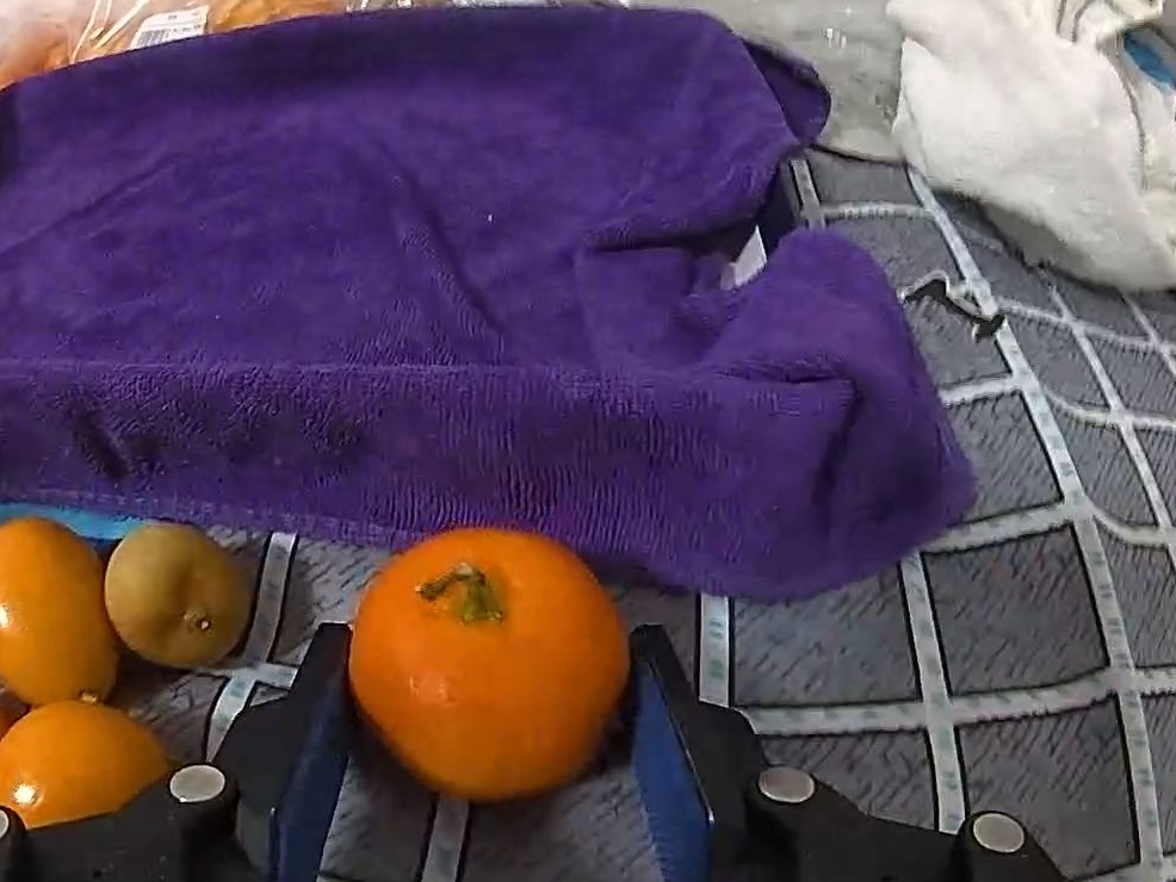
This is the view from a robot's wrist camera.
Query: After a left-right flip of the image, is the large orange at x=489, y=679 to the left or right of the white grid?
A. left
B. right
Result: B. right
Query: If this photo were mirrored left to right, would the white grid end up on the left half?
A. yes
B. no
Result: A. yes
